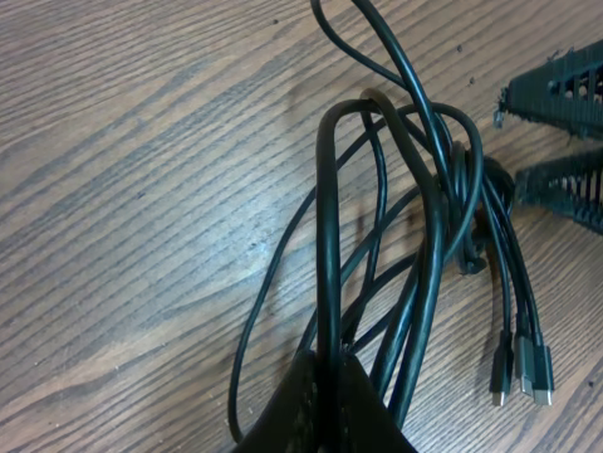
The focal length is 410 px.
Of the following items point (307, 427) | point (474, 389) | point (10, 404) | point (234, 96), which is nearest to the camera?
point (307, 427)

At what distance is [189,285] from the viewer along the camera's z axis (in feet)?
0.742

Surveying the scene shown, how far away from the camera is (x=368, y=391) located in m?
0.071

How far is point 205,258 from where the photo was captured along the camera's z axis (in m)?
0.230

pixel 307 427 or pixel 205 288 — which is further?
pixel 205 288

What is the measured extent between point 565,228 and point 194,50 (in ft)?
0.870

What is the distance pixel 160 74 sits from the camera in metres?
0.251

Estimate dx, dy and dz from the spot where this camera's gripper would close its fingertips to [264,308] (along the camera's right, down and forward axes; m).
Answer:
(-0.026, 0.011, 0.132)

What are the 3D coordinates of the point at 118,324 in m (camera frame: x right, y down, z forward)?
(-0.094, 0.050, 0.218)

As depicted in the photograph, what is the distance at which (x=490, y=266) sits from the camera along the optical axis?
0.246 m

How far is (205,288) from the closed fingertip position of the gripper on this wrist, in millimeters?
144

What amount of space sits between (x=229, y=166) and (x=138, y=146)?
5.2 cm

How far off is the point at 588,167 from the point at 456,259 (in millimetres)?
87

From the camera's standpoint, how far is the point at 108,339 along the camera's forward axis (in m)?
0.216

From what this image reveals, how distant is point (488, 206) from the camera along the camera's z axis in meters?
0.233

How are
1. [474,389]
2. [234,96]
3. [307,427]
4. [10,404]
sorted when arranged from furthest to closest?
[234,96], [474,389], [10,404], [307,427]

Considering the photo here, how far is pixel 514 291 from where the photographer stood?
0.241 metres

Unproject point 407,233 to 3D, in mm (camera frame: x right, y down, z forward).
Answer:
(65, 4, 245)

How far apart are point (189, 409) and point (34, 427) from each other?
0.071 meters

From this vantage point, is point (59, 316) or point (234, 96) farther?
point (234, 96)

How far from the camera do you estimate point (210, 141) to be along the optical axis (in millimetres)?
245

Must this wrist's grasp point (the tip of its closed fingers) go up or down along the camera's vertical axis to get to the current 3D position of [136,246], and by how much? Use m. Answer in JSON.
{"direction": "up", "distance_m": 0.023}

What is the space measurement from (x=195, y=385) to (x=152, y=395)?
2.1cm

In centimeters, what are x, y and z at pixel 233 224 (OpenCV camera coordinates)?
(-3.8, -0.1, 23.5)

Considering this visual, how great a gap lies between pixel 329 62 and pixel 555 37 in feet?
0.586

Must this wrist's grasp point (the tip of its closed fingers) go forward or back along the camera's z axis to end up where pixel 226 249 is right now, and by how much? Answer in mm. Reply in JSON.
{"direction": "forward", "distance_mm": 137}
